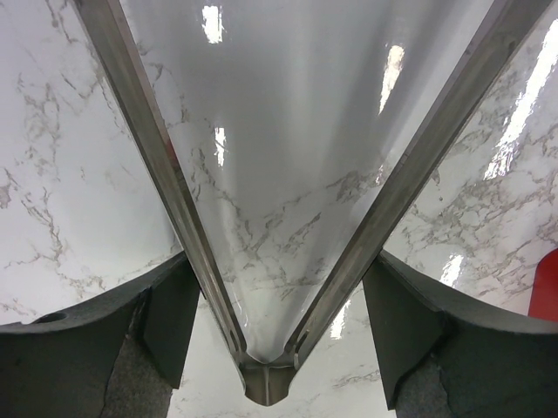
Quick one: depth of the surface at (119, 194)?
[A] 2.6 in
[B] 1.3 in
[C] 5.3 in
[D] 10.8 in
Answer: C
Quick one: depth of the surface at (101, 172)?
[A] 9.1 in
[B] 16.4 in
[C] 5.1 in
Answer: C
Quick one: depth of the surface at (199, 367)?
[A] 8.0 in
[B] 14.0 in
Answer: A
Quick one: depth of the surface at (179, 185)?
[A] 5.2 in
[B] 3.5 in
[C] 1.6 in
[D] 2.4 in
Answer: A
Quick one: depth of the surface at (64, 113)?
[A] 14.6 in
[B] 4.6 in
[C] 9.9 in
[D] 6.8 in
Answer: B
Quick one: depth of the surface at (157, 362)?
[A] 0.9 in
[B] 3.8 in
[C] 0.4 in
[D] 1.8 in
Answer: B
